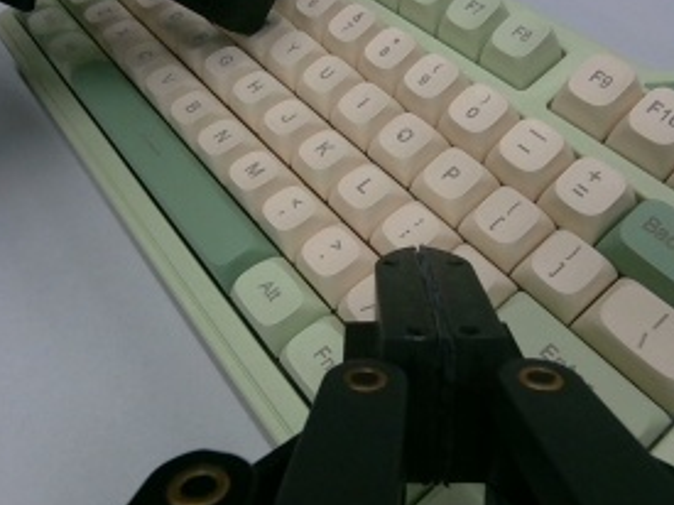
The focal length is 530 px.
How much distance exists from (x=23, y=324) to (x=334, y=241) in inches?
4.52

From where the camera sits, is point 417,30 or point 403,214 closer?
point 403,214

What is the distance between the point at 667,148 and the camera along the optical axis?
124 millimetres

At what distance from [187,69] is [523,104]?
4.50 inches

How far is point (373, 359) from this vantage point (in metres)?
0.08

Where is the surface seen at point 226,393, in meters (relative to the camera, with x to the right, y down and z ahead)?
(-0.031, 0.040, 0.154)

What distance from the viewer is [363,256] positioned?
13.5 centimetres

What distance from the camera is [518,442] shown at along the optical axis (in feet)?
0.20

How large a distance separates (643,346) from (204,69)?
0.516 feet

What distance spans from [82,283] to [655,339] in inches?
6.77

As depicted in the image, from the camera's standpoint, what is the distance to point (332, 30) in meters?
0.18

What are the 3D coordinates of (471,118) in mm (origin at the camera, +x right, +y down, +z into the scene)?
(37, -37, 144)

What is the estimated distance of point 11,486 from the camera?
154 millimetres

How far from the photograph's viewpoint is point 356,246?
13.6 centimetres

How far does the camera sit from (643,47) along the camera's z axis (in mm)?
188

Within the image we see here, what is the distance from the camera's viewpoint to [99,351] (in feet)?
0.56

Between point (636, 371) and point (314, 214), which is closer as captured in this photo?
point (636, 371)

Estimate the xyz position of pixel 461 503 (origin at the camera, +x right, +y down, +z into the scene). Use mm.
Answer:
(25, 49, 102)

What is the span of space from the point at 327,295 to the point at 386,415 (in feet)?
0.24

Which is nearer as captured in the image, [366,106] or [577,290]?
[577,290]

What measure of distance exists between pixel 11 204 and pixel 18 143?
0.110 feet

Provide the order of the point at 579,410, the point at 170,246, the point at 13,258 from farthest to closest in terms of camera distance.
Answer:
the point at 13,258, the point at 170,246, the point at 579,410

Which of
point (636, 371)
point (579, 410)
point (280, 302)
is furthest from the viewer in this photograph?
point (280, 302)
